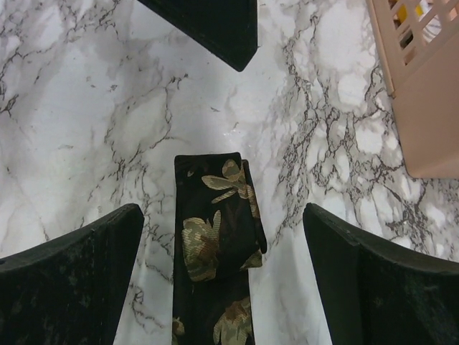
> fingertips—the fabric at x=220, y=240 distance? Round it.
approximately 1 in
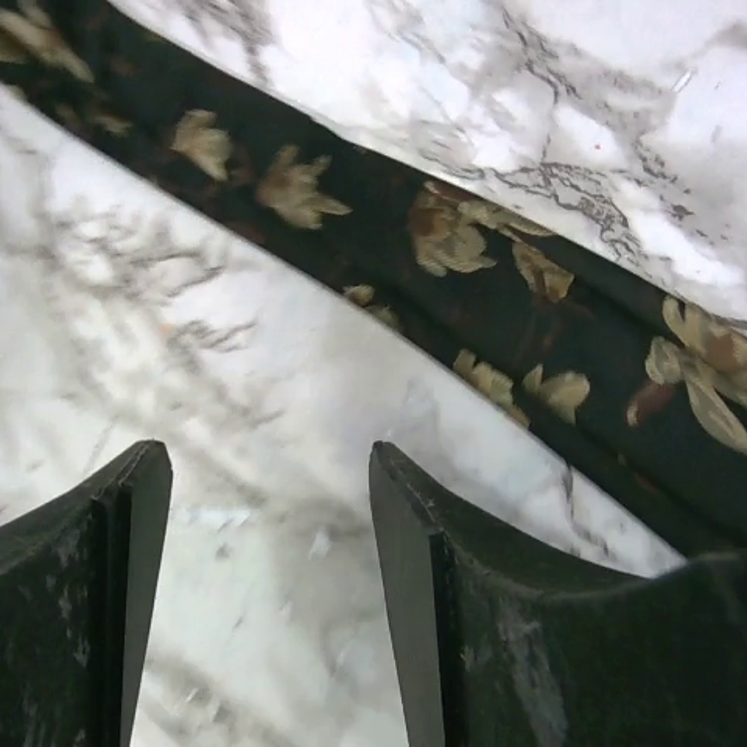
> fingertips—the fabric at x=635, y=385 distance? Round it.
approximately 4 in
